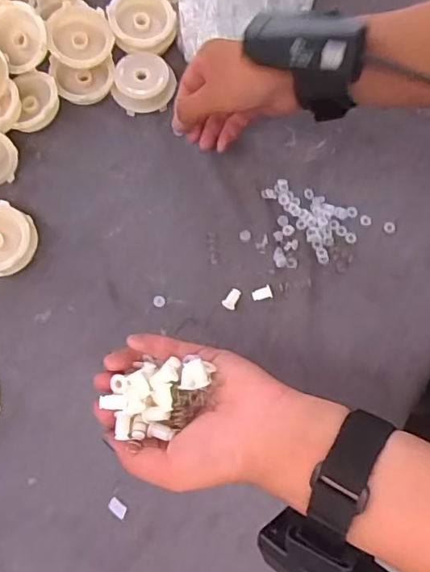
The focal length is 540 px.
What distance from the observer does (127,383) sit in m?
0.318

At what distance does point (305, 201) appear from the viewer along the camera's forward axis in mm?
462

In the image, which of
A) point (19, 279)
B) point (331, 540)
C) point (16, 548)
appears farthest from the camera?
point (19, 279)

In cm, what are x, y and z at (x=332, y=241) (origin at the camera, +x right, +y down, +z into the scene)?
(9.9, -3.8, 45.3)

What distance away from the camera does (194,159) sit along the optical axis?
472 mm

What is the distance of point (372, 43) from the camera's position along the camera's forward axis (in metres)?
0.315

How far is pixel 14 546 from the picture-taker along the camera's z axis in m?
0.393

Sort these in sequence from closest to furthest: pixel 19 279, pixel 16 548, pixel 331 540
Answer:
pixel 331 540 → pixel 16 548 → pixel 19 279

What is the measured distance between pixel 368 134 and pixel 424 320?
177 millimetres

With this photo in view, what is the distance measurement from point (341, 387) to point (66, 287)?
0.768ft

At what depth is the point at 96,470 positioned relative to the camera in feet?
1.342

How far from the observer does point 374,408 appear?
41.3cm

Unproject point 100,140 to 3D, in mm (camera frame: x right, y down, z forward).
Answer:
(-102, -130, 475)

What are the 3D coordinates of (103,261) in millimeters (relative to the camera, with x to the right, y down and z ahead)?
(-93, -21, 445)

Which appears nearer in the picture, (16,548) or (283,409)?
(283,409)

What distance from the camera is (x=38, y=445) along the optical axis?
41.1 centimetres

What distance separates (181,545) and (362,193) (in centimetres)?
32.0

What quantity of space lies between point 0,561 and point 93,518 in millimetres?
72

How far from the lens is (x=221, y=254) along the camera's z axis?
1.478ft

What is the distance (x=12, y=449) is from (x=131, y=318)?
13.3 centimetres

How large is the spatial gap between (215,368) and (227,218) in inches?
6.91

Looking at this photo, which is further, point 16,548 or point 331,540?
point 16,548
